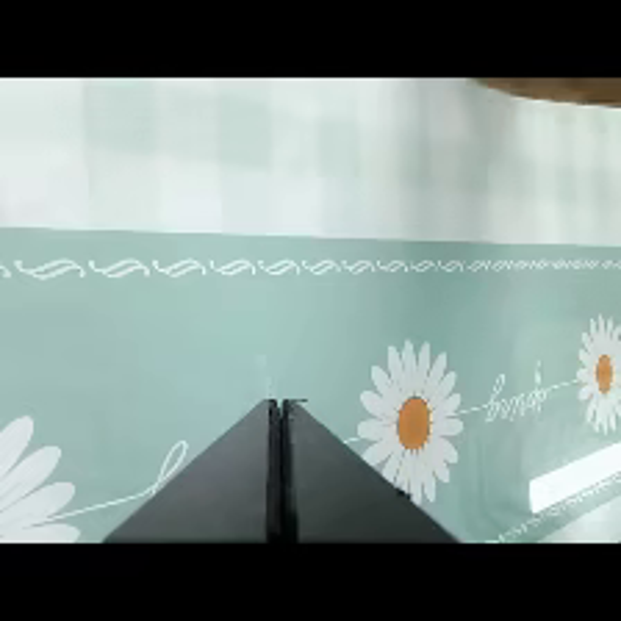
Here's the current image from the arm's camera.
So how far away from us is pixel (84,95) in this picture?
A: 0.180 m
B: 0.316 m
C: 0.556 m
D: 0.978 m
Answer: B: 0.316 m
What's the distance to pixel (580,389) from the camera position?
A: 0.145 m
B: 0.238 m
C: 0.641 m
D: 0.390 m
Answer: C: 0.641 m
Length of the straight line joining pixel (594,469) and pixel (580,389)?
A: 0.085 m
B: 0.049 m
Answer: A: 0.085 m
